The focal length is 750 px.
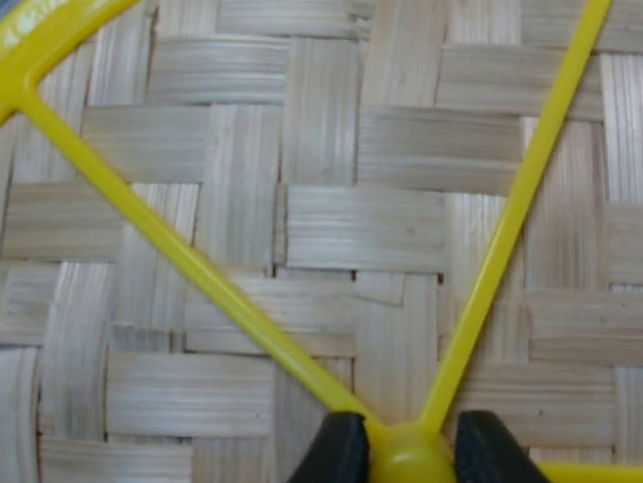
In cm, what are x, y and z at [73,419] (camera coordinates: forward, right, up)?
(11.8, -3.8, -2.7)

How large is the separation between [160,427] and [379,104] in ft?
0.20

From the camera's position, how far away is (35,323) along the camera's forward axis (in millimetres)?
121

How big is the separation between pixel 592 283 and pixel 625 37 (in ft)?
0.14

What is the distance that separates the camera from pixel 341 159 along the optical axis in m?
0.12

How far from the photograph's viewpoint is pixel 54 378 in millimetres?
119

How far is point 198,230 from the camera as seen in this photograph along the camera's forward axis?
0.12 metres

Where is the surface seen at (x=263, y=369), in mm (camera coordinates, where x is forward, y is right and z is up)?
(118, -9, -20)

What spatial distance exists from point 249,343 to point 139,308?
1.8 centimetres

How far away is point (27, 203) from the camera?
12.6 centimetres

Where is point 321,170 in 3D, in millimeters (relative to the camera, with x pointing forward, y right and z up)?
(123, 0, 11)

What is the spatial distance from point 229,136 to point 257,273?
0.074ft

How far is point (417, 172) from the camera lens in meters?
0.12

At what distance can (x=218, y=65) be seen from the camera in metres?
0.13

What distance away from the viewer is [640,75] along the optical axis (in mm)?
125

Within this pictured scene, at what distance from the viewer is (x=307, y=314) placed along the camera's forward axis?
119 millimetres

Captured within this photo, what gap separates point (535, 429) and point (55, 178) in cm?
8.6

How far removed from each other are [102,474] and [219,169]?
0.164ft
